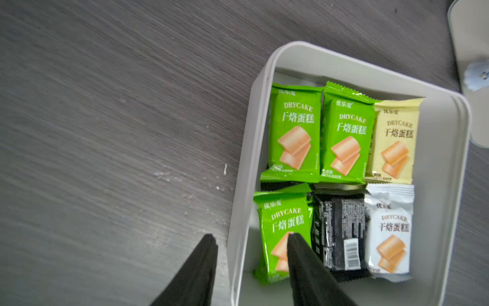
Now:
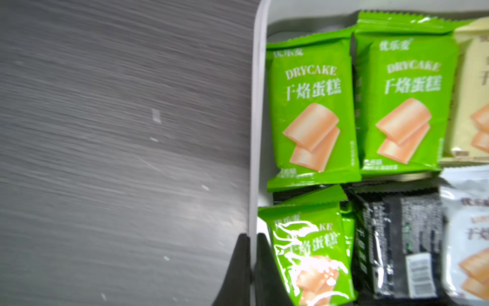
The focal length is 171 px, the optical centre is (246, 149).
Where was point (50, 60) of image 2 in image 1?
[150, 106]
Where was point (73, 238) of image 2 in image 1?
[109, 270]
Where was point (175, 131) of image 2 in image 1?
[236, 185]
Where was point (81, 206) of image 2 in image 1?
[130, 238]
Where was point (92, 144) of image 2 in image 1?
[162, 182]
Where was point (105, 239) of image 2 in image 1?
[142, 274]
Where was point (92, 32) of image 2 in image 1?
[193, 95]
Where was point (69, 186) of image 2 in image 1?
[125, 216]
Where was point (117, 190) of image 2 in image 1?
[170, 227]
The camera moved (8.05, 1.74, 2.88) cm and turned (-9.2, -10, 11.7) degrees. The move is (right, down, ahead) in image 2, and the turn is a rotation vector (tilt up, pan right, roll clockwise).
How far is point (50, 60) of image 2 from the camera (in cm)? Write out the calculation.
Same point in image 1: (150, 106)
Lens distortion: small, but non-square pixels can throw off triangulation
Depth ≈ 12.5 cm
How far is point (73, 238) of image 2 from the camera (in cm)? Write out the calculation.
Same point in image 1: (109, 270)
Lens distortion: small, but non-square pixels can throw off triangulation
Depth ≈ 14.7 cm
